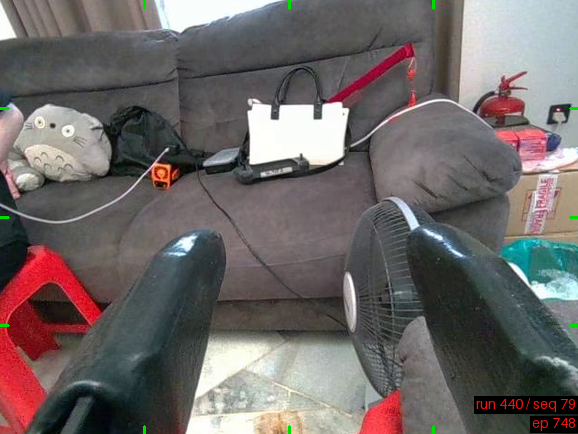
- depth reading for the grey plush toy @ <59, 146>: 1153 mm
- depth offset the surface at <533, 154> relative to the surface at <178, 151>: -269 mm
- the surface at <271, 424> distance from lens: 855 mm
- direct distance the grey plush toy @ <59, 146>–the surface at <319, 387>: 1060 mm
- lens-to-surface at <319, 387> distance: 919 mm
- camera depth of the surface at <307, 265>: 829 mm
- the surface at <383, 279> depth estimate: 516 mm
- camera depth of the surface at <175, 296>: 67 mm
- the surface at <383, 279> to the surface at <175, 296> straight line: 480 mm
